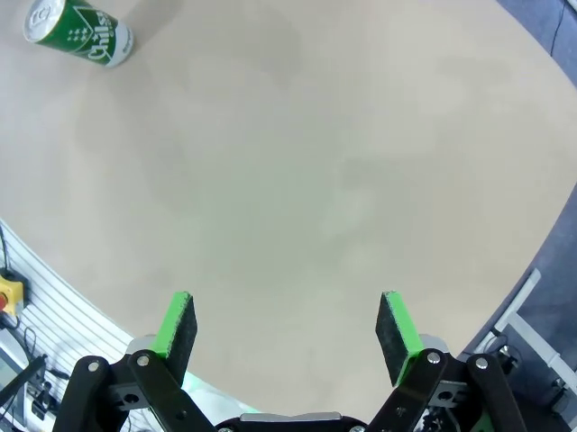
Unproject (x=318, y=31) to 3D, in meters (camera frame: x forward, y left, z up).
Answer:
(0.287, -0.030, 0.194)

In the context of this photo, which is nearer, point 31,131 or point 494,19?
point 494,19

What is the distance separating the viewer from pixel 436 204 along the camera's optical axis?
0.320 meters

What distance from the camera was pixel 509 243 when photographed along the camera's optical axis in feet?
1.065

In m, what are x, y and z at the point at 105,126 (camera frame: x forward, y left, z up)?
(0.317, 0.209, 0.110)

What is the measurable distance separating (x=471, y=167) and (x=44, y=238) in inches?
21.11

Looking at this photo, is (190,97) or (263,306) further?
(263,306)

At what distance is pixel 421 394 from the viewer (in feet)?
0.243

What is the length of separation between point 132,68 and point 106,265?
23.5 centimetres

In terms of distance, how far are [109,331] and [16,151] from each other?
0.367m

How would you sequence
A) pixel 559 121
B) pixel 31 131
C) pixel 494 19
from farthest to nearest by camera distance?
pixel 31 131 > pixel 559 121 > pixel 494 19

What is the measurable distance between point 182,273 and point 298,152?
0.184 meters

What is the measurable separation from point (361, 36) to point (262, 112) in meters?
0.129

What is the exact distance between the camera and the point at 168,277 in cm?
35.3

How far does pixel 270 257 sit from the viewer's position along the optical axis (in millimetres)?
341

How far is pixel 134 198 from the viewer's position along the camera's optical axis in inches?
13.13

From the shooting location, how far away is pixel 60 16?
172mm

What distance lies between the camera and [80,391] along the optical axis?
0.070 metres

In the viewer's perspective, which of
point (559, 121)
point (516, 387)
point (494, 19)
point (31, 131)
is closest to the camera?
point (494, 19)

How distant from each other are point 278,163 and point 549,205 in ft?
1.105

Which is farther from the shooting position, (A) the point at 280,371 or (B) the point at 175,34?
(A) the point at 280,371

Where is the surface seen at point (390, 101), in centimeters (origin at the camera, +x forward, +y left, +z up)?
(30.0, -10.2, 12.2)

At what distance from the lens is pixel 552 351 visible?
0.852m
